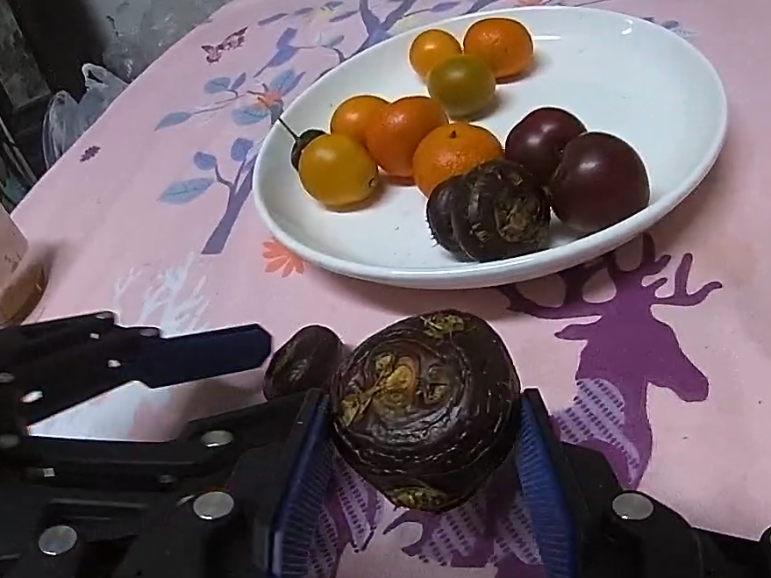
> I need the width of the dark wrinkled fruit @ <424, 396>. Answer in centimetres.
approximately 4.2 cm
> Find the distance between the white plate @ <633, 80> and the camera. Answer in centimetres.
approximately 28.8 cm
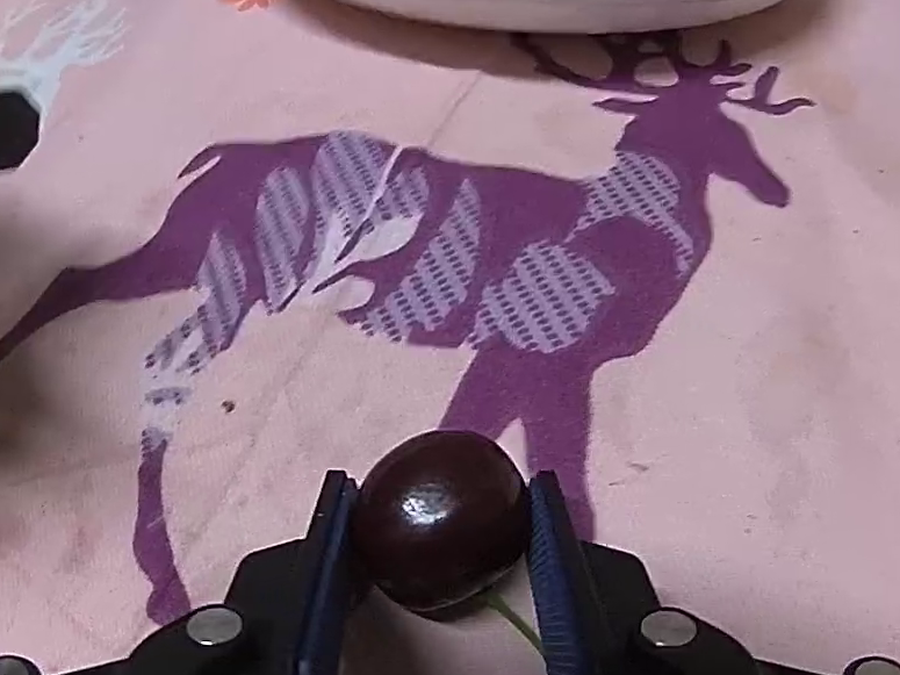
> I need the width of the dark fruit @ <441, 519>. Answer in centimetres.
approximately 2.9 cm
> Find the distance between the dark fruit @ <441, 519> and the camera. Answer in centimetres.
approximately 10.7 cm
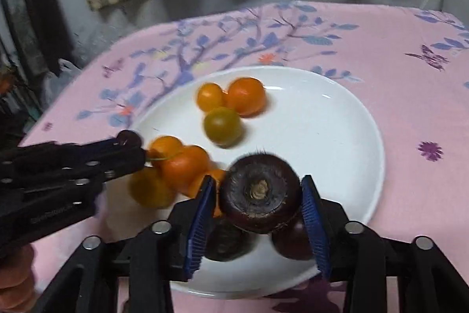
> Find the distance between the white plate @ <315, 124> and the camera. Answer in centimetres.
approximately 23.9 cm
